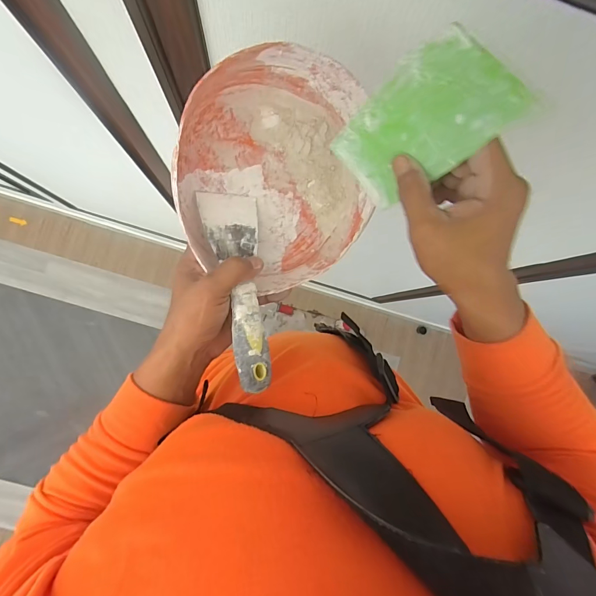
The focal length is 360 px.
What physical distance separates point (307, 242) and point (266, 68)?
17.0 centimetres

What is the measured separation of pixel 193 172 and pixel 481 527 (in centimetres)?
34.3

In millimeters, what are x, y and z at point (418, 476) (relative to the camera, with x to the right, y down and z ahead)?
(76, 113, 226)

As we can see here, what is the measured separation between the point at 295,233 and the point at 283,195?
43mm

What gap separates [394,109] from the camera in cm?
25.7

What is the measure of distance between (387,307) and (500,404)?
1946 mm

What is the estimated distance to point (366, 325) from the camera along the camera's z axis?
8.145 feet

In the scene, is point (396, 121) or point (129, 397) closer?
point (396, 121)

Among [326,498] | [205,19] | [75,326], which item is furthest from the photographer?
[75,326]

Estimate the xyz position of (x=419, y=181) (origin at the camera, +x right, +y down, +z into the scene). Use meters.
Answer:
(0.090, -0.086, 0.265)

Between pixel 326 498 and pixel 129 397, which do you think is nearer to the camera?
pixel 326 498

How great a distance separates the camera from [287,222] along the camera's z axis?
1.280 feet

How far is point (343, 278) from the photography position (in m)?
2.25

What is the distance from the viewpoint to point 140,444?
32.1 centimetres

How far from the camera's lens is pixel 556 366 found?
306 millimetres

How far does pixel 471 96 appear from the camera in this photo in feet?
0.71

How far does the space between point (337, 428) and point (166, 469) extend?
0.12 metres

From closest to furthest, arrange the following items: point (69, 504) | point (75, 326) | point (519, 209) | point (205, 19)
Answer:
point (519, 209)
point (69, 504)
point (205, 19)
point (75, 326)

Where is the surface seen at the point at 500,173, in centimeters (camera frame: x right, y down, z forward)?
(13.2, -8.1, 23.3)

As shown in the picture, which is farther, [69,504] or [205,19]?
[205,19]

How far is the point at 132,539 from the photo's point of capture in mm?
195

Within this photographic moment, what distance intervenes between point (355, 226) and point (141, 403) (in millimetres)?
270

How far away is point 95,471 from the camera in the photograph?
31.2 centimetres
